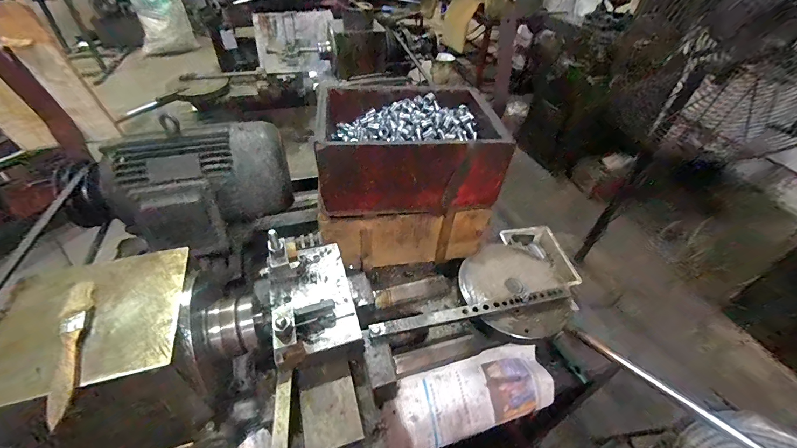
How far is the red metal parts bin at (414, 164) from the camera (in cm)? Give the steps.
Opposite edges: (314, 149), (515, 149)
Real size across the view ≈ 41.2 cm
Size in pixels = 515 - 314 = 201 px
Focal length ≈ 340 px
Distance from the camera = focal length * real size / size in pixels = 340 * 41.2 / 201 = 69.7 cm
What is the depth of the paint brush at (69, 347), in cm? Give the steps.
Opposite edges: (82, 281), (51, 433)
Real size across the view ≈ 14.5 cm
Size in pixels = sqrt((82 - 51)^2 + (433 - 281)^2) = 155 px
Distance from the camera = focal length * real size / size in pixels = 340 * 14.5 / 155 = 31.8 cm
